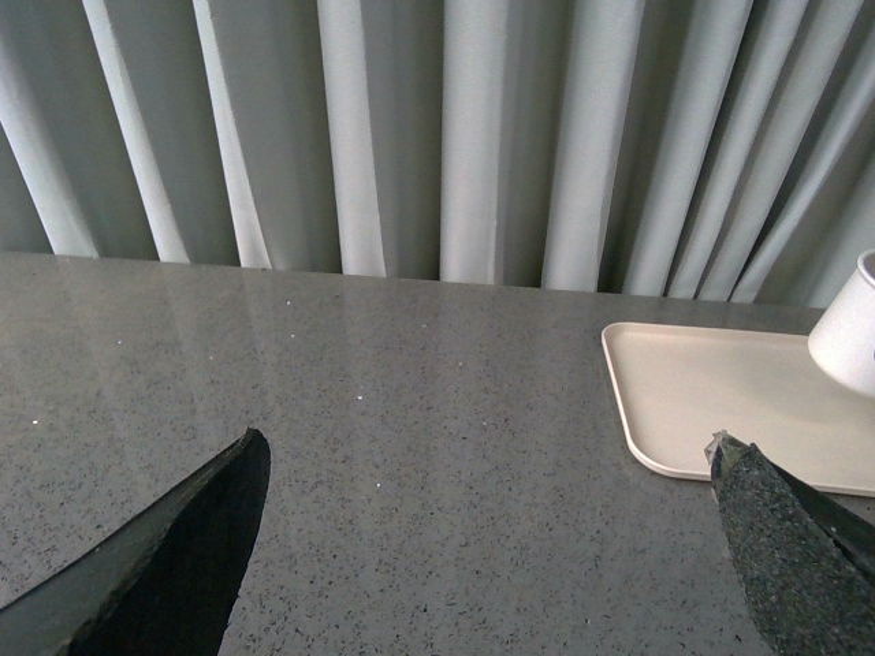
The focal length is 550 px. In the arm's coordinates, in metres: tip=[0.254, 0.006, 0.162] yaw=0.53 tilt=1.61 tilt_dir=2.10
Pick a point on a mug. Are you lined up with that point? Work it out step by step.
Mug: at (842, 335)
Spot straight below the gripper: below the image
Offset right in the image ~ 0.293 m
Offset up in the image ~ 0.267 m
Image right, in the arm's axes = (cos(yaw), sin(yaw)) = (cos(0.53), sin(0.53)) = (0.863, 0.506)
Image up, in the arm's axes = (-sin(yaw), cos(yaw)) = (-0.506, 0.863)
Move = offset right * image right + offset up * image up = 0.293 * (0.863, 0.506) + 0.267 * (-0.506, 0.863) = (0.118, 0.379) m
Target = tip + move = (0.254, 0.006) + (0.118, 0.379) = (0.372, 0.385) m
Distance to move = sqrt(0.118**2 + 0.379**2) = 0.397 m
Lined up (within 0.02 m)? 0.397 >= 0.02, so no
